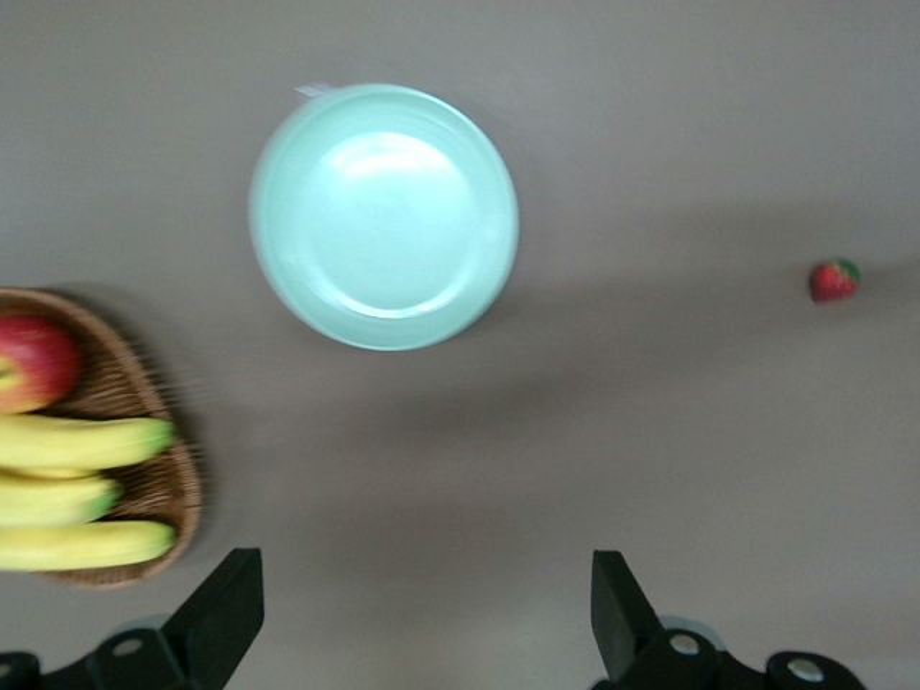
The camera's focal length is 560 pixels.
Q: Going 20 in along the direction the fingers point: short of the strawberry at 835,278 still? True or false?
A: false
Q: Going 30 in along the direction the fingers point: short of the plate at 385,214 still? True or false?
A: false
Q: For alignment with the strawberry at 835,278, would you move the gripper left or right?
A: Right.
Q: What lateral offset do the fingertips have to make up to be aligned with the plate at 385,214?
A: 2.1 in left, approximately.
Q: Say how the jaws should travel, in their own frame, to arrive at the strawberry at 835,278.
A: It's 12.1 in right, 3.8 in up and 11.4 in forward in the gripper's frame.
